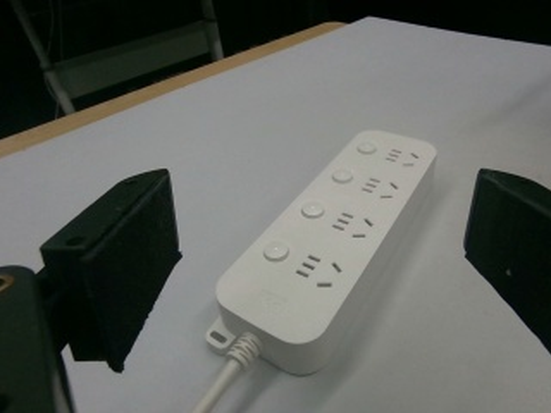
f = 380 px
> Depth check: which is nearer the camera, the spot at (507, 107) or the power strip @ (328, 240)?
The power strip @ (328, 240)
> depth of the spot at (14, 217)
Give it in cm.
33.5 centimetres
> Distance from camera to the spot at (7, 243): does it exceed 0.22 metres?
Yes
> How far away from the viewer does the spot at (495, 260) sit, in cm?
8.9 centimetres
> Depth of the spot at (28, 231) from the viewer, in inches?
12.5 inches
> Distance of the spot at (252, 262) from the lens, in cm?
22.3 centimetres
